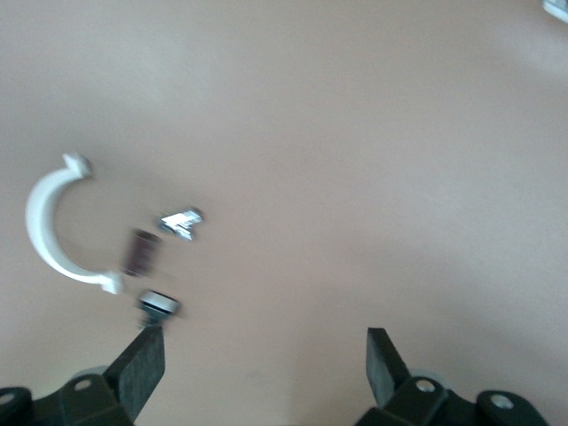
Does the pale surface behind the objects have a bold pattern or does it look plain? It looks plain, with only soft shading and faint glare.
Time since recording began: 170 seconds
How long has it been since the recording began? It has been 170 seconds since the recording began.
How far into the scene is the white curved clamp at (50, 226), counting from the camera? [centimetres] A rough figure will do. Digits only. 50
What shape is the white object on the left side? It is curved like the letter C.
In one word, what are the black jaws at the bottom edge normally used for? Gripping
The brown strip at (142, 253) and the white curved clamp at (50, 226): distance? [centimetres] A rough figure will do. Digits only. 15
